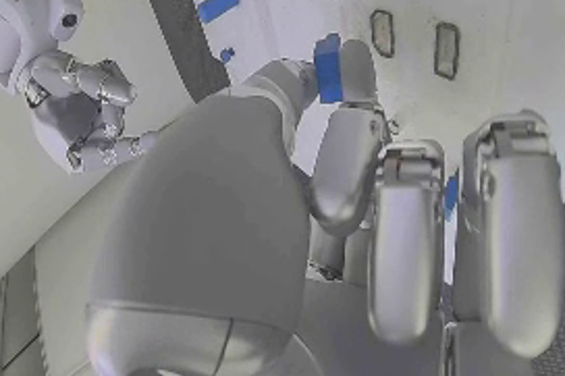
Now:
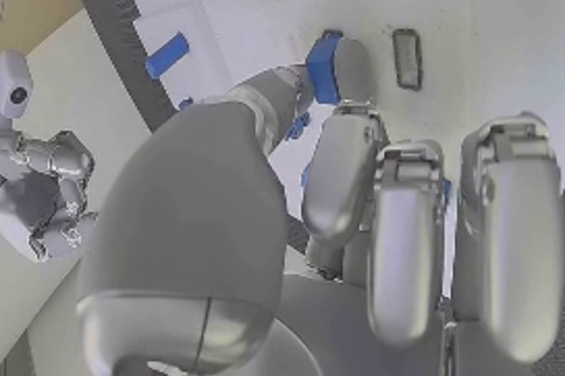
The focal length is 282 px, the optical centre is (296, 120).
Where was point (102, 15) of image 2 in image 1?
out of view
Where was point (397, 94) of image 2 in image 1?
[433, 80]
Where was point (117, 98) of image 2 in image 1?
[148, 39]
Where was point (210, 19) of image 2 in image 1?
out of view
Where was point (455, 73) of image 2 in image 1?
[486, 73]
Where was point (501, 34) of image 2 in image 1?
[530, 47]
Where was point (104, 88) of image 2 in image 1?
[137, 27]
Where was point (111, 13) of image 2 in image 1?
out of view
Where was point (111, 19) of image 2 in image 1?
out of view
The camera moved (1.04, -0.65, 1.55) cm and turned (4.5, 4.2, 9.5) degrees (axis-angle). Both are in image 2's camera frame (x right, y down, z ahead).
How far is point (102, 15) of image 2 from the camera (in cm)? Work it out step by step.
Match in image 1: out of view, so can't triangulate
Depth by eye ≈ 42.5 cm
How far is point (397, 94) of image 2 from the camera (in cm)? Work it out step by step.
Match in image 1: (433, 80)
Lens distortion: too large to triangulate
Depth by eye ≈ 12.4 cm
